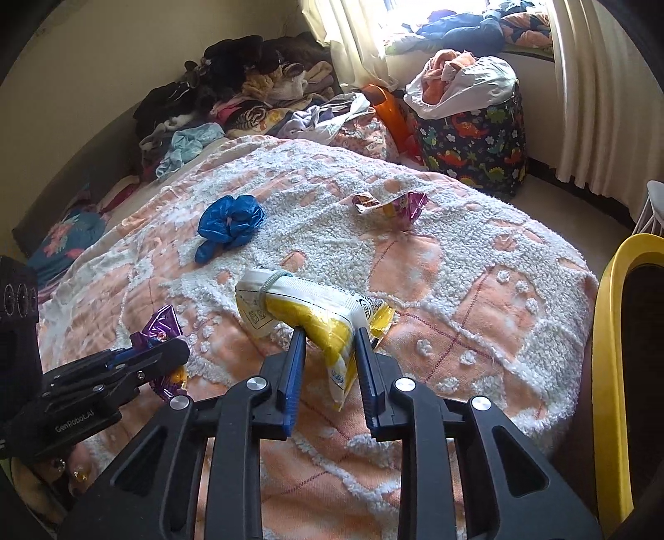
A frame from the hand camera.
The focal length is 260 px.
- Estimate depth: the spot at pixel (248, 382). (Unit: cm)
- 7.7 cm.
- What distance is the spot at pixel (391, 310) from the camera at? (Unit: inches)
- 5.7 in.
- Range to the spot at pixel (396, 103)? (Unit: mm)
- 1229 mm.
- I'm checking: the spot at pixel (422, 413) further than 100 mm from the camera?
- Nope.
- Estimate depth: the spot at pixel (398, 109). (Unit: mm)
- 1237 mm.
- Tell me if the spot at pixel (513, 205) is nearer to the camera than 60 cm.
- Nope.
